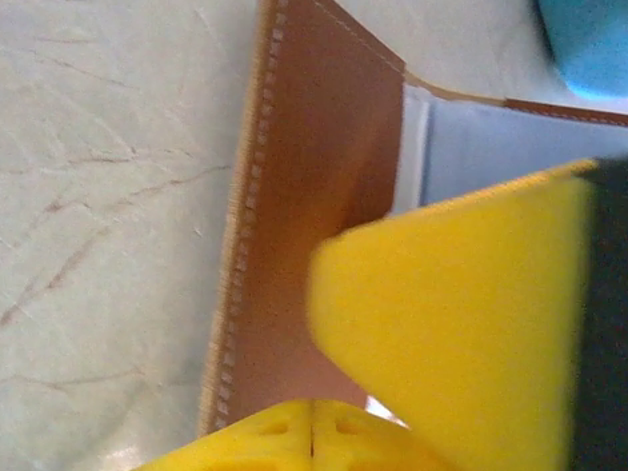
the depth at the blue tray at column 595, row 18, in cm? Maybe 20.2 cm.
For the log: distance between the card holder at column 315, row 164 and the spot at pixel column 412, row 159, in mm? About 41 mm apart.
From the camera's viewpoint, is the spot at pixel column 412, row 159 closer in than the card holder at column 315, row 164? no
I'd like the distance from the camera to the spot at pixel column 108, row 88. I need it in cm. The camera is 8.8 cm from the spot at pixel column 108, row 88.
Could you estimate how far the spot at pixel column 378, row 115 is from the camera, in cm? Somewhere near 13.9 cm.
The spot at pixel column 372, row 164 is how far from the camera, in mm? It's roughly 140 mm from the lens.
